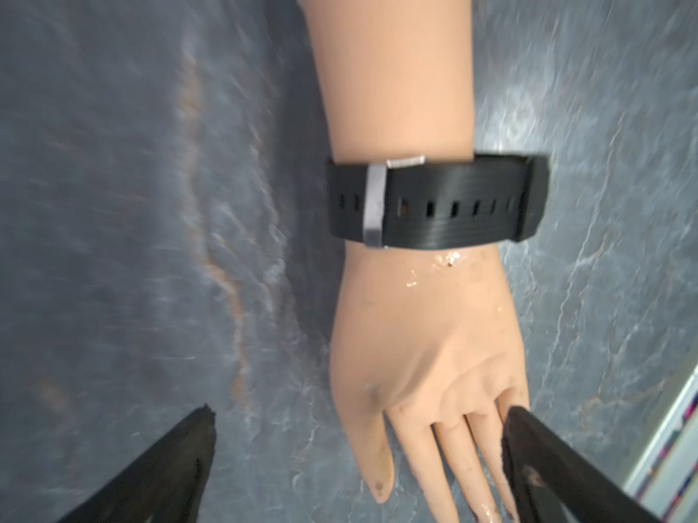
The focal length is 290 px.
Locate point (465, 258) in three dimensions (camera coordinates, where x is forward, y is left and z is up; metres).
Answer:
(0.101, -0.040, 0.001)

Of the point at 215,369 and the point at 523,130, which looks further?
the point at 215,369

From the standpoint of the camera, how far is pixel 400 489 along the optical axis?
0.187m

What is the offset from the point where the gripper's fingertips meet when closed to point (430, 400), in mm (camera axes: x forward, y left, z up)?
(25, -32, -4)

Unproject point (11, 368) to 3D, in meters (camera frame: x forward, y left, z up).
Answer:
(0.157, 0.176, -0.052)

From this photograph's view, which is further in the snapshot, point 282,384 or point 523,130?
point 282,384

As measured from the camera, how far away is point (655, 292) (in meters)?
0.161

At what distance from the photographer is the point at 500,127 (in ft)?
0.449

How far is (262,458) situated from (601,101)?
0.252m

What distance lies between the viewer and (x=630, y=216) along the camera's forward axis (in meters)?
0.150

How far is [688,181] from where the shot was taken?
0.147 metres

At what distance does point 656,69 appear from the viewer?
0.133 m

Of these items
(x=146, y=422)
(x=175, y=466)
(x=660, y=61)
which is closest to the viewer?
(x=175, y=466)

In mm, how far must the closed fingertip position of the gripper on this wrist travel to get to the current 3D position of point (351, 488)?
123

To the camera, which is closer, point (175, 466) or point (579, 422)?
point (175, 466)

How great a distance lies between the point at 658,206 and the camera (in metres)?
0.149

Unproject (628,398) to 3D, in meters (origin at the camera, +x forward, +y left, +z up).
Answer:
(0.178, -0.171, -0.078)

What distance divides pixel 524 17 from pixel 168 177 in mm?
173

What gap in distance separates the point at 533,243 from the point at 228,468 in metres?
0.211

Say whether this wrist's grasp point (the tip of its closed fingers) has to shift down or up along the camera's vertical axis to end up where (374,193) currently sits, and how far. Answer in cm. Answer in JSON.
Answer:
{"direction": "up", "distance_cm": 6.8}

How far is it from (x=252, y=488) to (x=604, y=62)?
0.931ft

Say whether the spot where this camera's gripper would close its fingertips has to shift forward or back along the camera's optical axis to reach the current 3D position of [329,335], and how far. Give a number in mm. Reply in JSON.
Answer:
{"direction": "forward", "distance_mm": 64}

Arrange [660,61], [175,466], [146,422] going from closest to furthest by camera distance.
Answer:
[175,466], [660,61], [146,422]

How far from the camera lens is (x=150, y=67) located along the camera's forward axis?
0.126 m

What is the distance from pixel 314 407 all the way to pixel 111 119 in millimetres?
166

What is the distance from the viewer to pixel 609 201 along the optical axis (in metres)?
0.148

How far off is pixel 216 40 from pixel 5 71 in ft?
0.291
